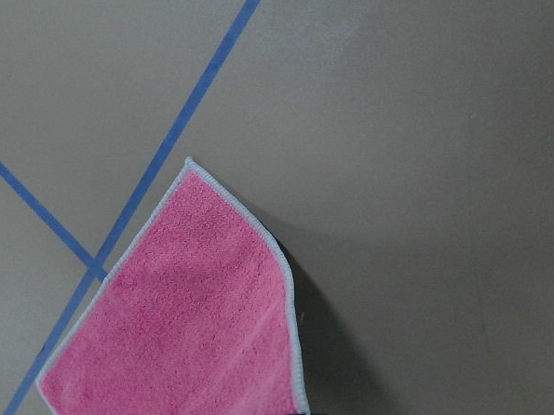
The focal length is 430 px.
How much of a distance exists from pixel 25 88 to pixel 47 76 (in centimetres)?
2.8

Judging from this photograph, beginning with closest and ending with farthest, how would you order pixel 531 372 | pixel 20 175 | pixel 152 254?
pixel 531 372
pixel 152 254
pixel 20 175

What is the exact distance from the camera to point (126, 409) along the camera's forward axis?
33.1 centimetres

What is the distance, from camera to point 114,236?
34.1 centimetres

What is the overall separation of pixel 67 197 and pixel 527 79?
13.51 inches

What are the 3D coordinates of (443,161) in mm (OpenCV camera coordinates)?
(96, -27, 248)

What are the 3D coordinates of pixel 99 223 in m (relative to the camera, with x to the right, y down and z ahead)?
(-0.144, 0.013, 0.347)

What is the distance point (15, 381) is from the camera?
382 millimetres

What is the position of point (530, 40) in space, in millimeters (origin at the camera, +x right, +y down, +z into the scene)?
(137, -90, 232)

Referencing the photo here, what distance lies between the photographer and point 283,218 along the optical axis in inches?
11.22

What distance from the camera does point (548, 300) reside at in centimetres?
22.7

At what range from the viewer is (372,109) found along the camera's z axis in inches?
10.39

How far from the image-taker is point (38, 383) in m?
0.369

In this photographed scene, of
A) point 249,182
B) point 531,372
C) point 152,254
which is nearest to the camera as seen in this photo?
point 531,372

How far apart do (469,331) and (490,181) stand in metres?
0.084

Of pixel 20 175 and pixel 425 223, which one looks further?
pixel 20 175

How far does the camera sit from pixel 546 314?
0.227 meters

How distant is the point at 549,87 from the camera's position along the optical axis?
0.749 feet

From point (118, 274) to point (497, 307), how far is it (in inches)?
10.39

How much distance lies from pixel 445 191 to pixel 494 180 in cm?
2.6

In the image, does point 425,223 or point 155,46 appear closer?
point 425,223

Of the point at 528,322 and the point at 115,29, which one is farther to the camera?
the point at 115,29

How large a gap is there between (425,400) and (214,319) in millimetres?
142
